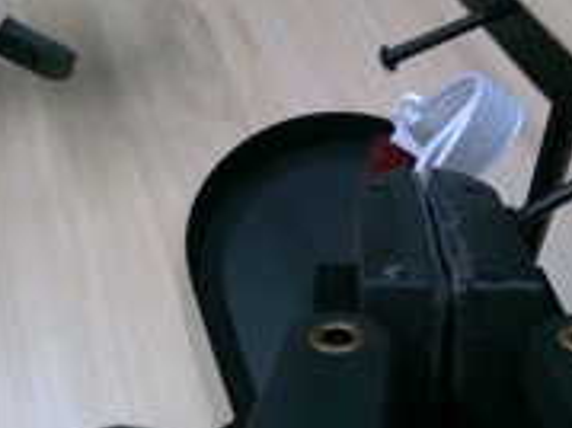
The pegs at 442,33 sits 21.0 cm from the camera.
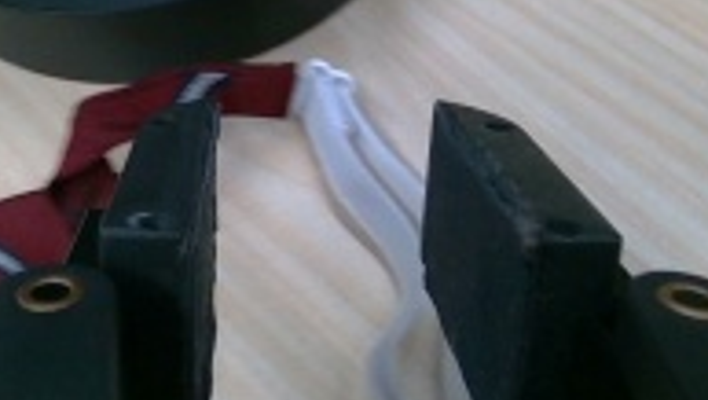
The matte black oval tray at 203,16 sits 16.2 cm from the camera.
